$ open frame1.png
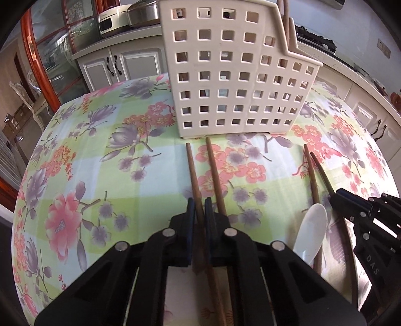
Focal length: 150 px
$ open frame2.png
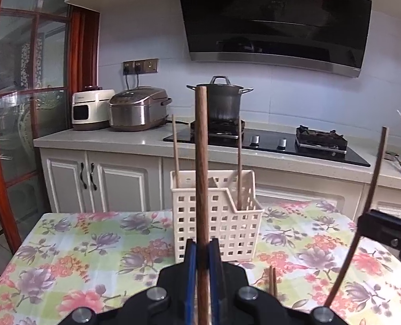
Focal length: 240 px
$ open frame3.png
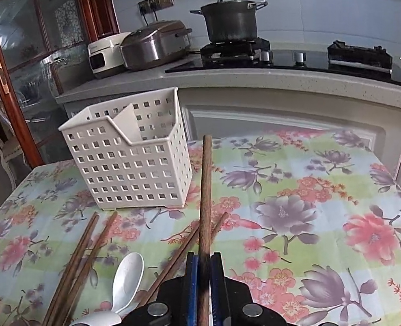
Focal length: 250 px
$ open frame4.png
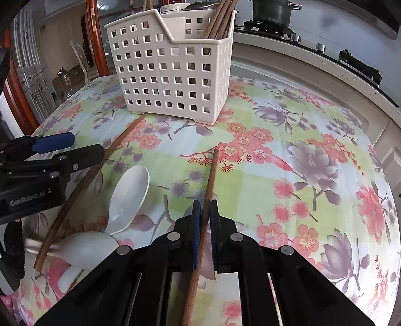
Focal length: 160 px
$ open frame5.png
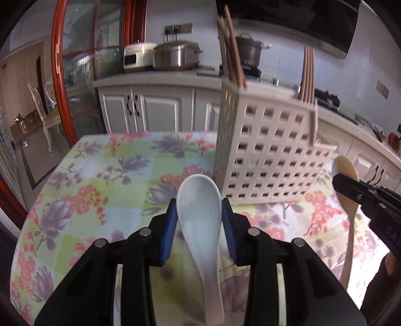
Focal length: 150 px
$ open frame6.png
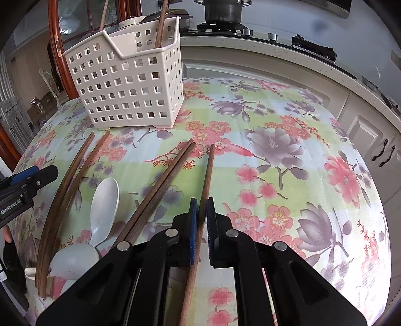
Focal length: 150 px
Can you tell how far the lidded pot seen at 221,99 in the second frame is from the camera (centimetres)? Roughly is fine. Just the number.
99
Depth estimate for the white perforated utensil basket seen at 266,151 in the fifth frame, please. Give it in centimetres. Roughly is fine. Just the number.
14
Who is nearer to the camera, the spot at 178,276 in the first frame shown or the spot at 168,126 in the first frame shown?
spot at 178,276 in the first frame shown
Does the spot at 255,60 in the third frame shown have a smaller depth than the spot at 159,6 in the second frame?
Yes.
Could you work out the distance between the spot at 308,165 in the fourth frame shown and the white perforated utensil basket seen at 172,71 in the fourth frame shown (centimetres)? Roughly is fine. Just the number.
19
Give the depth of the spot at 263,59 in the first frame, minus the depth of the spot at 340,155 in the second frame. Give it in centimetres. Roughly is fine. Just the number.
-74
